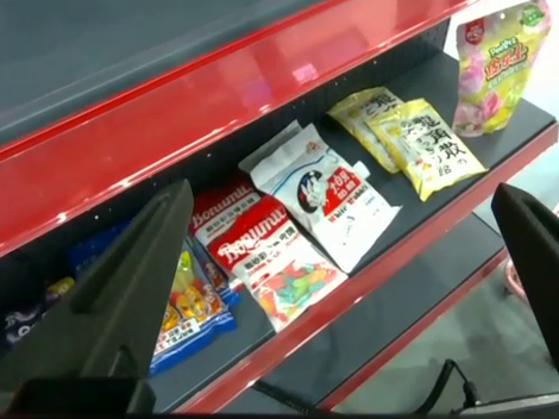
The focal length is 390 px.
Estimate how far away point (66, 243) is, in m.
0.60
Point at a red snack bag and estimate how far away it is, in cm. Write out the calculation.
Location: (262, 249)
Opposite edges: (238, 218), (312, 304)
Size in pixels = √((312 − 238)² + (304 − 218)²) = 113 px
Actual size ≈ 16.6 cm
Depth = focal length × actual size ÷ size in pixels = 390 × 16.6 ÷ 113 = 57.3 cm
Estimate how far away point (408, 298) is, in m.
0.96
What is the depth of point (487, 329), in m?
1.02
